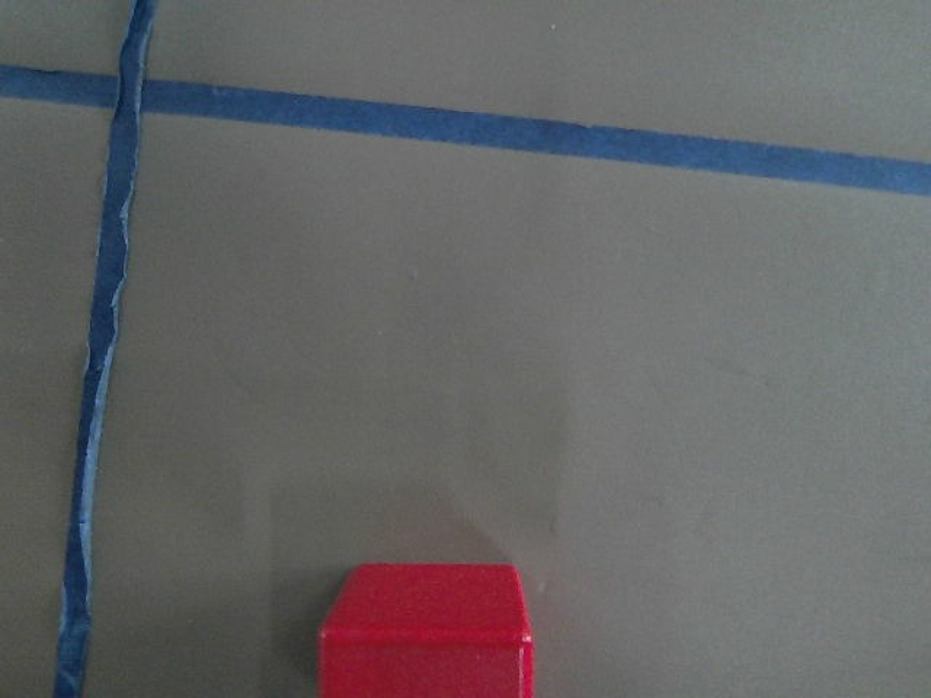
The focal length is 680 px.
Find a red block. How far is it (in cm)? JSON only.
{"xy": [412, 631], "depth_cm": 15.7}
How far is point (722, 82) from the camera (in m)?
0.203
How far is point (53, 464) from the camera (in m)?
0.206
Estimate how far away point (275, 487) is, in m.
0.206
